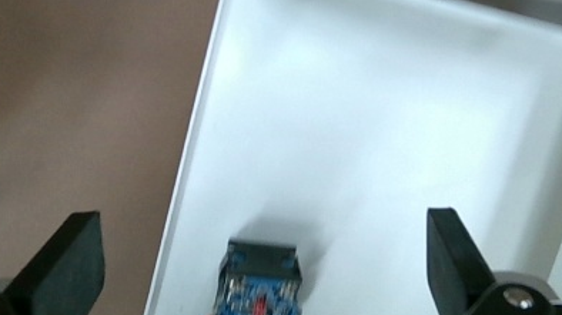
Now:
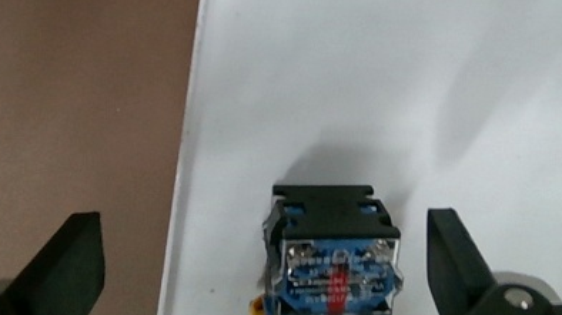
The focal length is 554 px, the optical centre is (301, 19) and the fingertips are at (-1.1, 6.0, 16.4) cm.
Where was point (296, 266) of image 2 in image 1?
[233, 292]
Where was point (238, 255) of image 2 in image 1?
[201, 286]
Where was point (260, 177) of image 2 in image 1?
[221, 232]
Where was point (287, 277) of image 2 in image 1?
[226, 300]
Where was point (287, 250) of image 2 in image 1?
[229, 281]
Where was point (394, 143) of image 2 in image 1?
[313, 219]
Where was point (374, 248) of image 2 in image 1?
[286, 286]
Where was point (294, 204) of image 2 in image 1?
[239, 252]
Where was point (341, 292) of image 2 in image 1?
[261, 314]
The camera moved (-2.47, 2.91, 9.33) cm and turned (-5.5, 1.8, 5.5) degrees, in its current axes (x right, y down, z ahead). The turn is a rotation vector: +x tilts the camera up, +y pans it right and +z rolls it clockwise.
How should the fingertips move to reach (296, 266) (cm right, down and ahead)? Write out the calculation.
Match in image 1: (233, 292)
Lens distortion: small
Corrected for the turn = (233, 292) rotated by (5.5, -1.8, -5.5) degrees = (242, 235)
Parallax in x = 242 - 296 = -54 px
Pixels from centre = 242 - 301 = -59 px
Depth = (focal length * move right - pixels from centre * move ahead) / parallax = (554 * (-2.47) - (-59) * 9.33) / (-54) = (-1368.38 - (-550.47)) / (-54) = -817.91 / (-54) = 15.1 cm
Right of the camera = (x - centre x) * depth / focal length = (296 - 301) * 15.1 / 554 = -0.1 cm
Down from the camera = (y - centre y) * depth / focal length = (266 - 19) * 15.1 / 554 = 6.7 cm
Offset = (right, down, depth) - fingertips = (-0.1, 6.7, 15.1) - (-1.1, 6.0, 16.4) = (1.0, 0.7, -1.3) cm
Between the fingers? yes
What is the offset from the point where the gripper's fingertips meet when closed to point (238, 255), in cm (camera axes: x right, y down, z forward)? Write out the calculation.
Match in image 1: (201, 286)
Lens distortion: small
Corrected for the turn = (201, 286) rotated by (5.5, -1.8, -5.5) degrees = (210, 233)
Parallax in x = 210 - 238 = -28 px
Pixels from centre = 210 - 301 = -91 px
Depth = (focal length * move right - pixels from centre * move ahead) / parallax = (554 * (-2.47) - (-91) * 9.33) / (-28) = (-1368.38 - (-849.03)) / (-28) = -519.35 / (-28) = 18.5 cm
Right of the camera = (x - centre x) * depth / focal length = (238 - 301) * 18.5 / 554 = -2.1 cm
Down from the camera = (y - centre y) * depth / focal length = (255 - 19) * 18.5 / 554 = 7.9 cm
Offset = (right, down, depth) - fingertips = (-2.1, 7.9, 18.5) - (-1.1, 6.0, 16.4) = (-1.0, 1.9, 2.1) cm
Between the fingers? no
